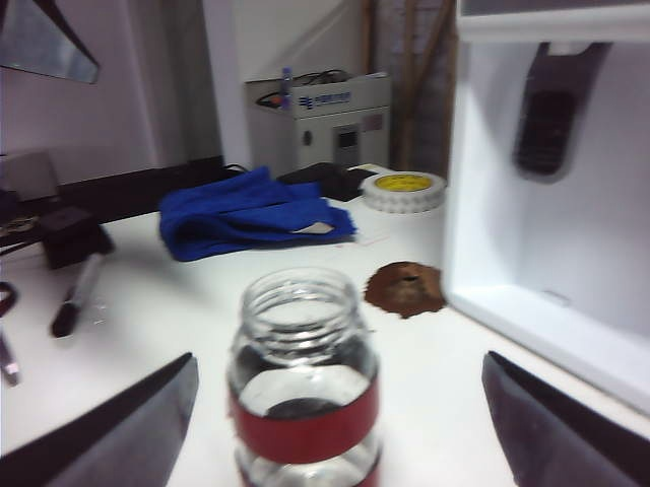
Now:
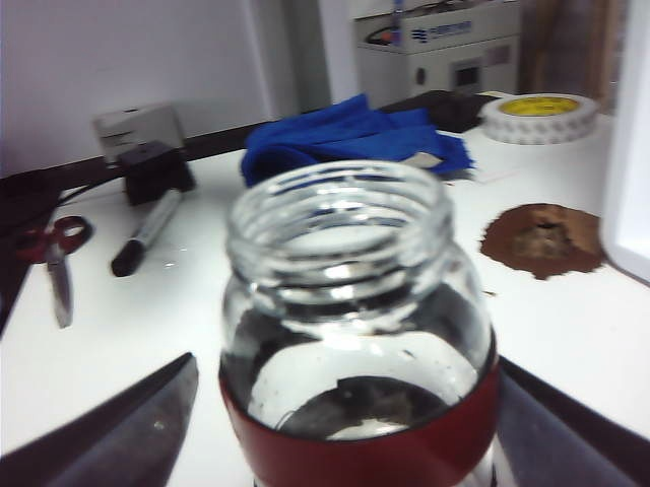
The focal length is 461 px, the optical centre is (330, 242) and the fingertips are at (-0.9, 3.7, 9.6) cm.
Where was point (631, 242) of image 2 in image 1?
[461, 290]
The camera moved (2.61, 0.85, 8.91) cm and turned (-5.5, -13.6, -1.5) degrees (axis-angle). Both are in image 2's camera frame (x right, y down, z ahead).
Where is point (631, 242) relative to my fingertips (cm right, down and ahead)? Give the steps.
Same point in image 1: (461, 290)
Lens distortion: small
Without the rotation = (461, 290) rotated by (5.5, 13.6, 1.5) degrees = (588, 253)
Shift in x = 588 - 631 = -43 px
Pixels from centre = 588 - 330 = 258 px
Depth = (focal length * move right - pixels from centre * move ahead) / shift = (461 * 2.61 - 258 * 8.91) / (-43) = (1203.21 - 2298.78) / (-43) = -1095.57 / (-43) = 25.5 cm
Right of the camera = (x - centre x) * depth / focal length = (631 - 330) * 25.5 / 461 = 16.6 cm
Down from the camera = (y - centre y) * depth / focal length = (242 - 242) * 25.5 / 461 = 0.0 cm
From the fingertips = (right, down, depth) - fingertips = (16.6, 0.0, 25.5) - (-0.9, 3.7, 9.6) = (17.5, -3.7, 15.9) cm
Between the fingers? no
